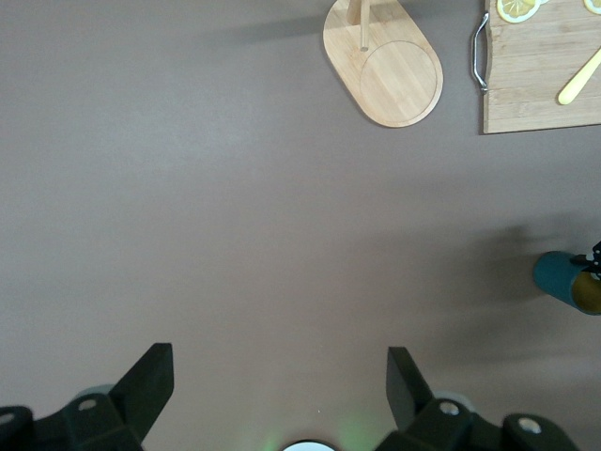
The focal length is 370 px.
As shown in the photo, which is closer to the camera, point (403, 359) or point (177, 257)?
point (403, 359)

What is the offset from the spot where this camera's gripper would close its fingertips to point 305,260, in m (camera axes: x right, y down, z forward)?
(0.014, -0.008, 0.469)

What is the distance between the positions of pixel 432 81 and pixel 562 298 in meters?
0.39

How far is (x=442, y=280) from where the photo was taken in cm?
63.5

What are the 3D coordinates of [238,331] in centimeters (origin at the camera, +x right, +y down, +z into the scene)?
(-11.8, 18.5, 66.3)

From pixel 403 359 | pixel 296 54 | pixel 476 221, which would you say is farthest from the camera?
pixel 476 221

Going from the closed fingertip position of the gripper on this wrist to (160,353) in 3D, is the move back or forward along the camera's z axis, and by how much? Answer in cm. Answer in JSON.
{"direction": "back", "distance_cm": 2.4}

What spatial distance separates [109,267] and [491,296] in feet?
2.23

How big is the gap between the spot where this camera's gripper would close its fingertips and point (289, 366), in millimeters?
547

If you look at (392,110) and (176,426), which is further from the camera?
(176,426)

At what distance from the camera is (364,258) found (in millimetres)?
630

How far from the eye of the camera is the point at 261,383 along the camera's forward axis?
0.68 m

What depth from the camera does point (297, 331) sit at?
0.66 m

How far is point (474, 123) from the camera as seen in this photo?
1.904 feet

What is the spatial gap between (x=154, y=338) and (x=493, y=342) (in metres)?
0.62

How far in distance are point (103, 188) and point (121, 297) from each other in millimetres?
197

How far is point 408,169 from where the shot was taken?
59.8 centimetres

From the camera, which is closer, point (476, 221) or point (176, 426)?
point (476, 221)

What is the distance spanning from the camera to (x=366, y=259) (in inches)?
24.81

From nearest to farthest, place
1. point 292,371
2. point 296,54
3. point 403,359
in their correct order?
point 403,359 → point 296,54 → point 292,371

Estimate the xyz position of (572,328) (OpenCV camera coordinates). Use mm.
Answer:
(484, 178, 649)

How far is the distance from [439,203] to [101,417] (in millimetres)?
589

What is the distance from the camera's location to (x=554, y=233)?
615mm

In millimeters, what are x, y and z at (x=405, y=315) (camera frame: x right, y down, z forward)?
(182, 153, 650)

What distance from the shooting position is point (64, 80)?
1.899ft

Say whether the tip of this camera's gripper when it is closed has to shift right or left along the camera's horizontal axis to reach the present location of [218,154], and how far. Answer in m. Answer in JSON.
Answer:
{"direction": "left", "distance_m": 0.130}

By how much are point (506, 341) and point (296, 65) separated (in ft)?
1.98
